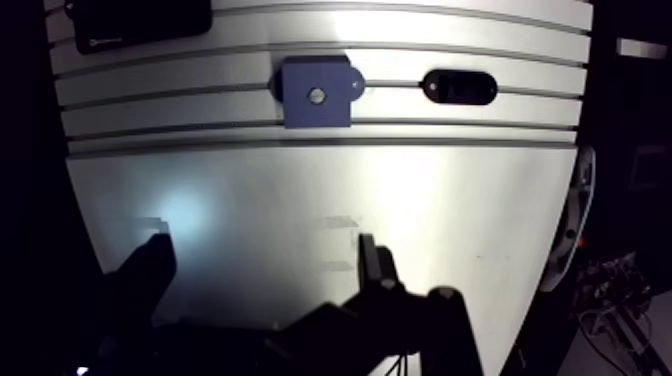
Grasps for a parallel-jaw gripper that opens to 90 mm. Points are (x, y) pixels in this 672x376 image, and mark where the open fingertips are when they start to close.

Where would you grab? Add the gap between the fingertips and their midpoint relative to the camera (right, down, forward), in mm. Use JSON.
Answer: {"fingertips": [[279, 91], [356, 90]], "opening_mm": 90, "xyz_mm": [-16, -125, 434]}

